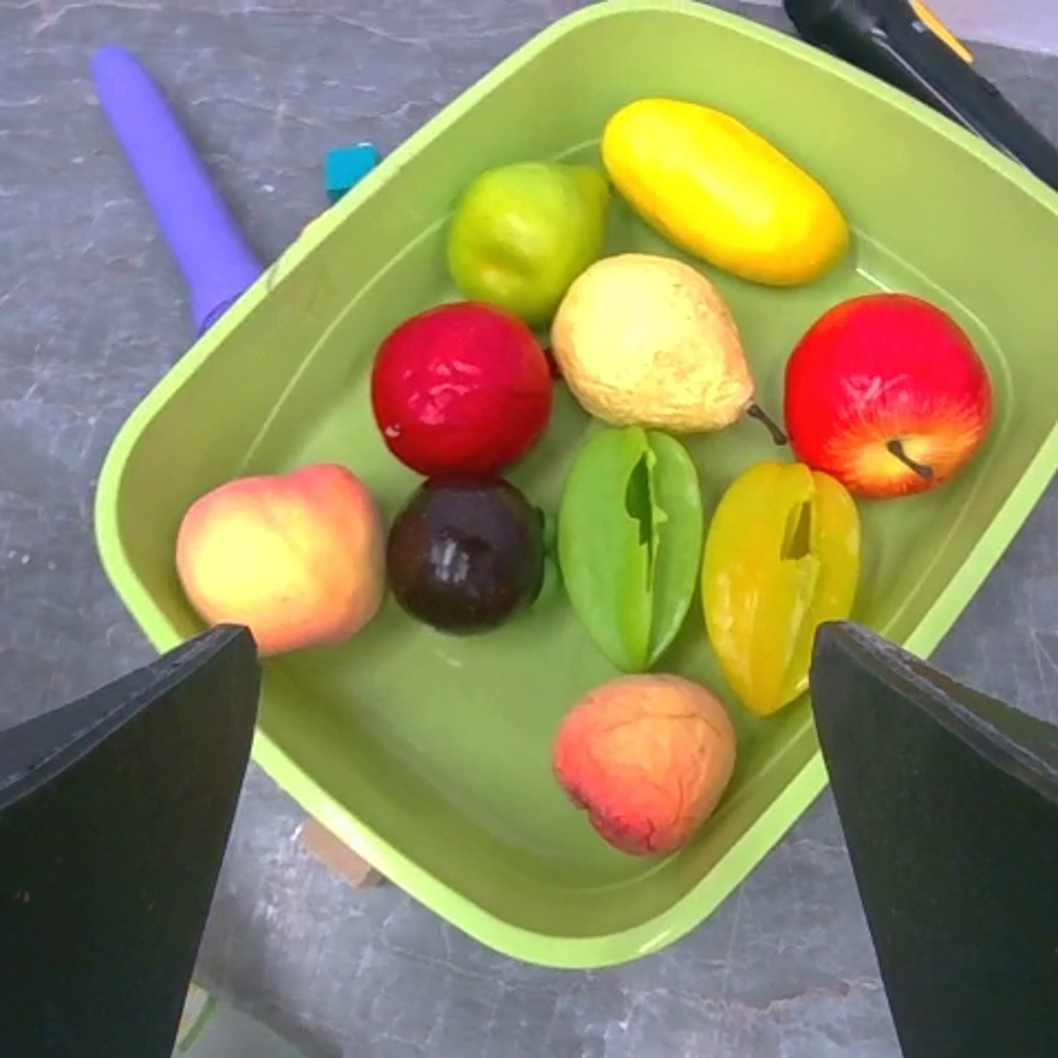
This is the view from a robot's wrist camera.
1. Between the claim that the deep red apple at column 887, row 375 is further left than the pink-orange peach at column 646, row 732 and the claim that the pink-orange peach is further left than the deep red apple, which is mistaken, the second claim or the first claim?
the first claim
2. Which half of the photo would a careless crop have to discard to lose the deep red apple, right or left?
right
